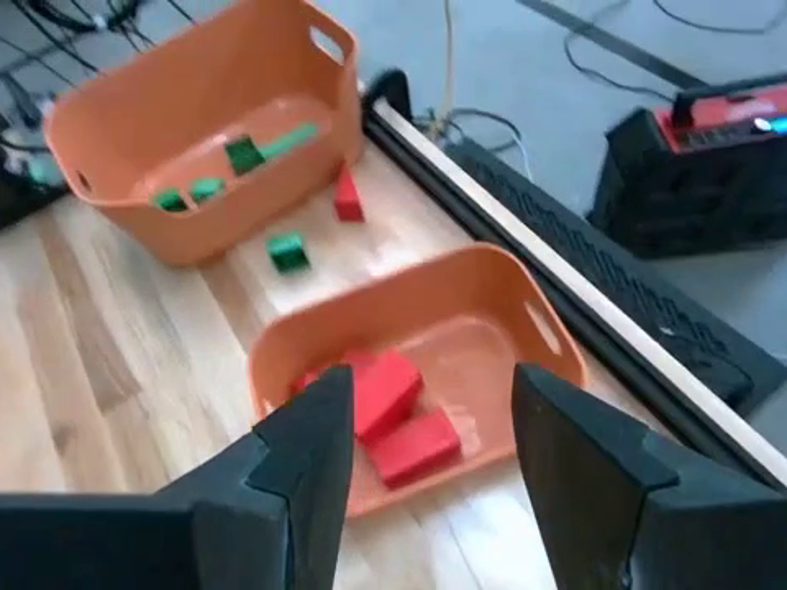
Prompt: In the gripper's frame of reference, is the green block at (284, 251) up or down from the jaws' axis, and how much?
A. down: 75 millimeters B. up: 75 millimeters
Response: A

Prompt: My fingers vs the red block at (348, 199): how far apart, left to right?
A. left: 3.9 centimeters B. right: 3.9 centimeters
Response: A

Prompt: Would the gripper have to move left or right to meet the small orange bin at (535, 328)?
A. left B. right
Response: B

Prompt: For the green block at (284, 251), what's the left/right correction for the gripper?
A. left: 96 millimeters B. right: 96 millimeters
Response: A

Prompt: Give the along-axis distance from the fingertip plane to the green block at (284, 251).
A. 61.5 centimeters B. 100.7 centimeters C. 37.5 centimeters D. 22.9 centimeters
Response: C

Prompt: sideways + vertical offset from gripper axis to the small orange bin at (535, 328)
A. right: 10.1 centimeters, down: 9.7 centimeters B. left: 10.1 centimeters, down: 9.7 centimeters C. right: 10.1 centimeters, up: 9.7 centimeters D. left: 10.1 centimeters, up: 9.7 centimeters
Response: A

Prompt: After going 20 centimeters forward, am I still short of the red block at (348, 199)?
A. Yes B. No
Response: A

